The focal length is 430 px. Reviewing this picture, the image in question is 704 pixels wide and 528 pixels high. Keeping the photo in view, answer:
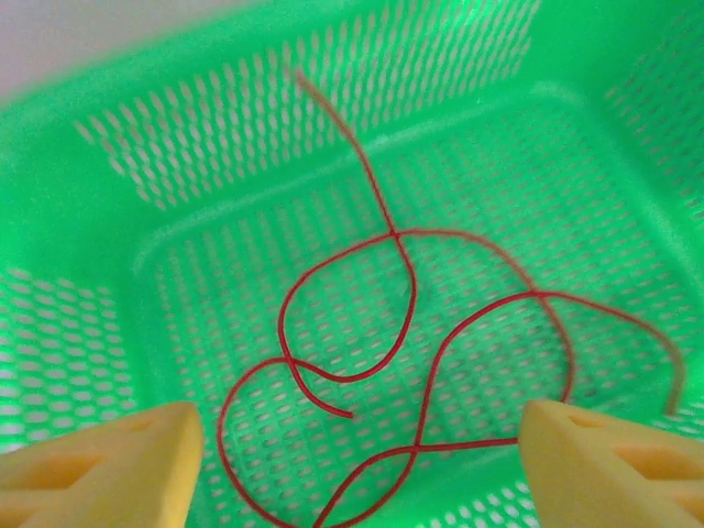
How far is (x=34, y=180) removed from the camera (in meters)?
0.194

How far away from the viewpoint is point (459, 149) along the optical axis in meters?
0.265

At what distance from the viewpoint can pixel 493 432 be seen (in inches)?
8.59

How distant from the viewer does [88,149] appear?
0.205 metres

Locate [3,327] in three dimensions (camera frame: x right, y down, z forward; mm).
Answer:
(-142, 26, 174)

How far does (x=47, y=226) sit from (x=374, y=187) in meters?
0.169

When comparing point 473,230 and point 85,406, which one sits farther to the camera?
point 473,230

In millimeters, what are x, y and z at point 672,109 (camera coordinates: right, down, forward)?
(169, -81, 226)

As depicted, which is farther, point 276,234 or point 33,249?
point 276,234

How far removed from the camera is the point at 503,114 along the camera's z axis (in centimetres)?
27.0

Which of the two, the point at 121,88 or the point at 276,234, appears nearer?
the point at 121,88

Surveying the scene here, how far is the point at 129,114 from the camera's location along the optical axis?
20.0 centimetres

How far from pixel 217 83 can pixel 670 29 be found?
0.735 feet

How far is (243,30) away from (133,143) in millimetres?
78

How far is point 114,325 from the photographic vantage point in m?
0.228

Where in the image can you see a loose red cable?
[403,330]

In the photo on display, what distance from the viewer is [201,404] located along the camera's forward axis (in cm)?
23.2

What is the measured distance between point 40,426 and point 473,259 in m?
0.218
